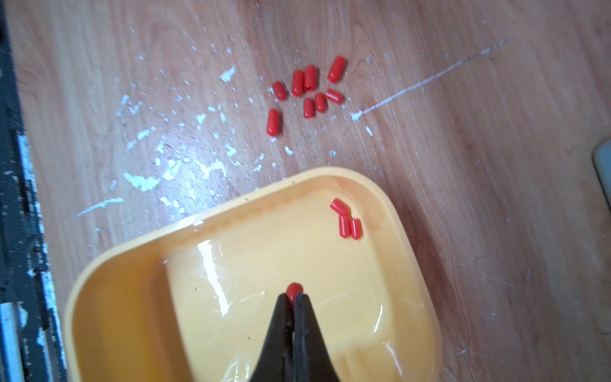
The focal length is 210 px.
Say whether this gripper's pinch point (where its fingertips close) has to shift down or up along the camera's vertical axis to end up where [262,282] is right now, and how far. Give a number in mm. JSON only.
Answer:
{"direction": "down", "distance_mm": 34}

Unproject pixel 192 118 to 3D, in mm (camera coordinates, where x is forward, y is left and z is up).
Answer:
(225, 113, 68)

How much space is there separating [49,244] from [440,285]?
39.3cm

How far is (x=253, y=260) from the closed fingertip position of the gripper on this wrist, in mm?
125

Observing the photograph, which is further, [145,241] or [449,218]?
[449,218]

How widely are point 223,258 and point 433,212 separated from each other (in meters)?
0.21

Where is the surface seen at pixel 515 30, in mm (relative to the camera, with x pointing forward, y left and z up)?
(220, -222, 152)

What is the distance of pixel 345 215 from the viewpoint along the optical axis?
0.682ft

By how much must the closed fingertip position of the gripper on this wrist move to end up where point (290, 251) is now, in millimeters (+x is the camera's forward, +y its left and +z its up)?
(114, 10, -7)

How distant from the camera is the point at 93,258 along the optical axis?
21.7 centimetres

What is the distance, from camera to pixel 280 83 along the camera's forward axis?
22.0 cm

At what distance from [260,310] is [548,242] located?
281 millimetres

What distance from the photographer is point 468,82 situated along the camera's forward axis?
218mm

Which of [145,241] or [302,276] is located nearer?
[145,241]

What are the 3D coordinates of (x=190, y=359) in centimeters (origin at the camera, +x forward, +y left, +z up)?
(20.5, 10.5, -15.3)

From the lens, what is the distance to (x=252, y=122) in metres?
0.22

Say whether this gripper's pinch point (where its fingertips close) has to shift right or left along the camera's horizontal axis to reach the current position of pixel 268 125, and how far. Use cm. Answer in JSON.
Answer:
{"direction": "left", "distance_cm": 3.2}

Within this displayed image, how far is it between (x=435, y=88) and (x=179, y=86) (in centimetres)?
26.7

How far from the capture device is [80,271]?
0.712ft

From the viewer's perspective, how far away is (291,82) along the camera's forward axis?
0.735ft

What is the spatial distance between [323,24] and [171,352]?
34.4 centimetres

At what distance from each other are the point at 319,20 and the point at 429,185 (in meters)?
0.20

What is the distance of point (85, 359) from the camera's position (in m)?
0.15

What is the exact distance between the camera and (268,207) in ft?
0.69
